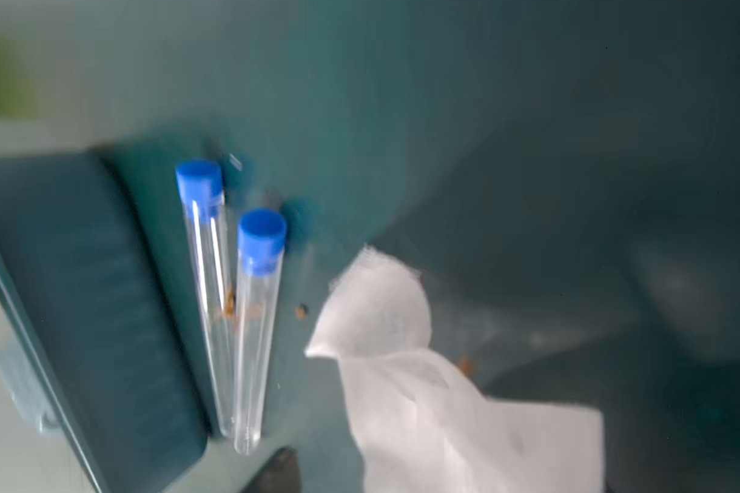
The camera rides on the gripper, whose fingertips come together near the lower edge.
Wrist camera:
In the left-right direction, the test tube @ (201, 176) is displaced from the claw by 8.6 centimeters to the left.
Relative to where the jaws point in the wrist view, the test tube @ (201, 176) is 3.7 centimeters up.
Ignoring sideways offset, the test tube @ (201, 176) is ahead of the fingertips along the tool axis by 9.0 centimeters.
